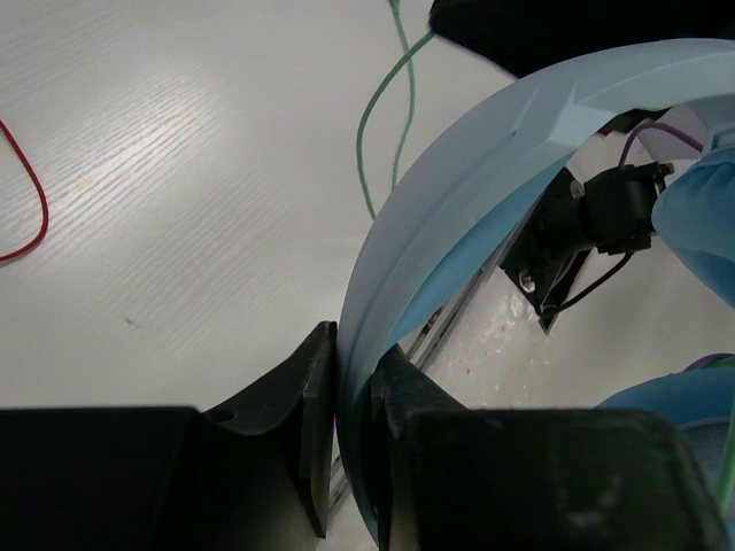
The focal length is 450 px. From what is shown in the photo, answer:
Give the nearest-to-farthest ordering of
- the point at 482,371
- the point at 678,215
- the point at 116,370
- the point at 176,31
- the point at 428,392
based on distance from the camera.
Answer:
the point at 428,392 → the point at 678,215 → the point at 116,370 → the point at 176,31 → the point at 482,371

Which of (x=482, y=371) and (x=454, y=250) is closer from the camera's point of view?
(x=454, y=250)

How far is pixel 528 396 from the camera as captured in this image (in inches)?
19.88

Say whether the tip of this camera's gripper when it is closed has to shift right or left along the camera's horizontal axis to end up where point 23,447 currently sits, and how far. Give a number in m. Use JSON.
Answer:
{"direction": "left", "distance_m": 0.019}

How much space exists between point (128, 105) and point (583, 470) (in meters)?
0.395

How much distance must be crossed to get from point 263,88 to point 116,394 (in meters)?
0.277

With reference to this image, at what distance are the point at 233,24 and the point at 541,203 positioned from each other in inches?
15.30

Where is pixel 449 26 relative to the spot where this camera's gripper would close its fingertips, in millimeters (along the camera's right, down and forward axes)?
(40, -128, 45)

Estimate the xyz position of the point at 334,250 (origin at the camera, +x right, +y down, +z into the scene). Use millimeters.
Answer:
(-33, -28, 410)

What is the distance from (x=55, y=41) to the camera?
0.320m

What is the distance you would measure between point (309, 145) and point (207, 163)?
9.6 cm

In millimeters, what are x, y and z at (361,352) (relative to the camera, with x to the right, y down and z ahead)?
(-2, 16, 102)

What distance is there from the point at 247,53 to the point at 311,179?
0.124 metres

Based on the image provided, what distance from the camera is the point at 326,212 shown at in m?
0.412

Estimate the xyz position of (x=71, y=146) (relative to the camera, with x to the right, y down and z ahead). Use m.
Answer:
(-0.212, -0.096, 0.315)

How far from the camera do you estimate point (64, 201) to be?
308mm

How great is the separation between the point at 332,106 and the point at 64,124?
0.730 ft

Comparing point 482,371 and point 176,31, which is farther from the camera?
point 482,371

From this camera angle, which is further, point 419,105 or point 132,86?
point 419,105

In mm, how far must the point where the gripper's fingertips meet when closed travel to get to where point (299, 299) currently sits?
242

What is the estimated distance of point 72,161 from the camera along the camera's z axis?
1.030 feet

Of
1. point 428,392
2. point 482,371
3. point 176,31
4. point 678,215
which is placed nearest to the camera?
point 428,392

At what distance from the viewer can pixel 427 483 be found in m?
0.031

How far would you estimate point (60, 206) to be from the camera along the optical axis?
1.004 feet

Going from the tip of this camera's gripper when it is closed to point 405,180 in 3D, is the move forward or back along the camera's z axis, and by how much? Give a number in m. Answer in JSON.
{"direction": "back", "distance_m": 0.040}

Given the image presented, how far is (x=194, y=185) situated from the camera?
35.4 cm

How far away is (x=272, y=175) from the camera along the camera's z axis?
1.279ft
